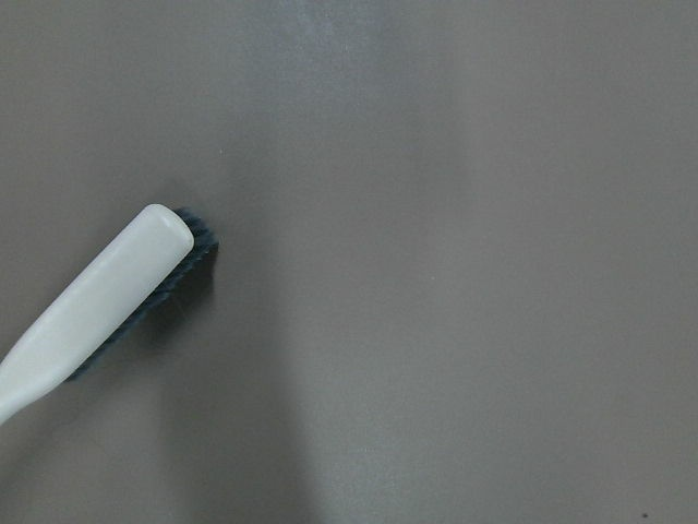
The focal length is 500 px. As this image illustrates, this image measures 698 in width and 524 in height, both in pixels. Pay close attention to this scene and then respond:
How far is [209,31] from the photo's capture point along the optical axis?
1.176 feet

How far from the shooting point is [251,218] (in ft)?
1.178

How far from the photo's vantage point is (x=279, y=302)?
35.9 centimetres

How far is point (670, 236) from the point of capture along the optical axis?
36.0cm

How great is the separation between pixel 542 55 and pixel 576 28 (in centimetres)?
3.1

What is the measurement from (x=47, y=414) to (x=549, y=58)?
439mm

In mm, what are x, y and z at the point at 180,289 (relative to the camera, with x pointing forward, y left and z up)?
(359, 121, -21)

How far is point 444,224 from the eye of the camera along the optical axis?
14.15 inches

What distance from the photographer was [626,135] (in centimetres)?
36.0

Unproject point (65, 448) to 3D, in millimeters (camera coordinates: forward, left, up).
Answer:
(359, 203, -134)

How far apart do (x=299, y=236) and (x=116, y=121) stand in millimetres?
154

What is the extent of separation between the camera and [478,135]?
1.179ft

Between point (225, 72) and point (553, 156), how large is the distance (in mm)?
241

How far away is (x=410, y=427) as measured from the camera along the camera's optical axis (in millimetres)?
360

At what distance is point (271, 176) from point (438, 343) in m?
0.169

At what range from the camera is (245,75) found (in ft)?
1.177

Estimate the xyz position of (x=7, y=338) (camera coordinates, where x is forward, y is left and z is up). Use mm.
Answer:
(359, 245, -56)

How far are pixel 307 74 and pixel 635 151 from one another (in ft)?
0.789
